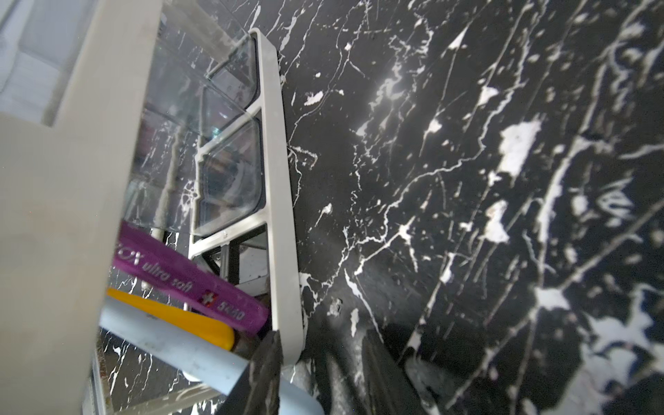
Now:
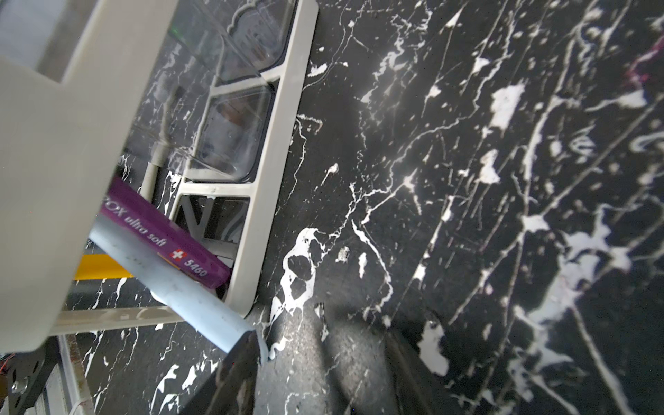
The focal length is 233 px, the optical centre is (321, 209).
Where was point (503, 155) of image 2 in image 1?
[513, 208]
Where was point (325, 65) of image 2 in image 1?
[321, 93]
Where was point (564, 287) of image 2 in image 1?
[589, 386]
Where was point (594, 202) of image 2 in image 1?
[630, 281]
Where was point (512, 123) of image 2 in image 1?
[525, 169]
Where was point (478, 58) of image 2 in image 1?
[485, 87]
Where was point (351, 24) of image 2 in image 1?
[347, 47]
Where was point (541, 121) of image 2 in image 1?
[562, 169]
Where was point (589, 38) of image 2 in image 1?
[625, 62]
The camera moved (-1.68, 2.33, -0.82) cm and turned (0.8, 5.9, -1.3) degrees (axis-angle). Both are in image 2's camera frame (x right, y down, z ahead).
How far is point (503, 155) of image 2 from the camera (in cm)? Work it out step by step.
In image 1: (513, 208)
Lens distortion: small
With the camera's turn undone = (513, 208) rotated by (-0.8, -5.9, 1.3) degrees = (476, 215)
Parallax in y = 215 - 155 = 60 px
Pixels from centre = 215 - 209 = 6 px
Depth = (focal length * move down - pixels from centre * move ahead) / parallax = (233 * 2.33 - 6 * (-0.82)) / 60 = (542.89 - (-4.92)) / 60 = 547.81 / 60 = 9.1 cm
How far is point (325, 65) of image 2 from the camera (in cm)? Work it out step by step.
In image 1: (321, 93)
Lens distortion: small, but non-square pixels can throw off triangulation
Depth ~ 15.8 cm
